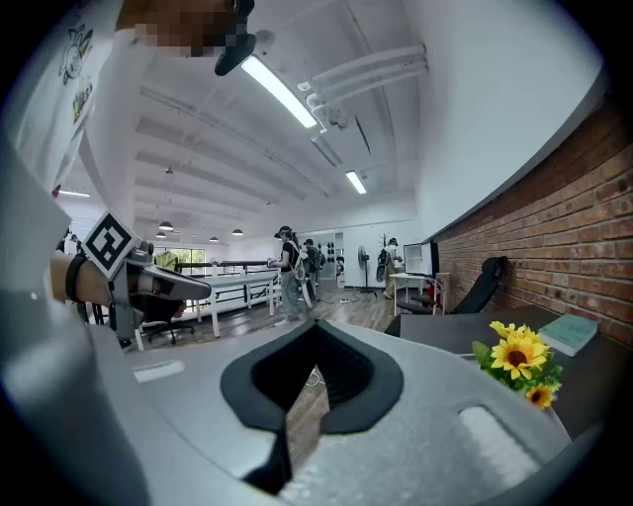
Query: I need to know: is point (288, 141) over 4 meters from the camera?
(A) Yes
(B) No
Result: B
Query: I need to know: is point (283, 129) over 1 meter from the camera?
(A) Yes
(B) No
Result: A
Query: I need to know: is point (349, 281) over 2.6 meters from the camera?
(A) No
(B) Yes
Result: B
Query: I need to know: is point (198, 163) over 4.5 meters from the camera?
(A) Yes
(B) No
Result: B
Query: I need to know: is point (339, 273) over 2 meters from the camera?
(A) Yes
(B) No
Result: A
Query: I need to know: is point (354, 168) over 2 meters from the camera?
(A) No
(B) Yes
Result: B
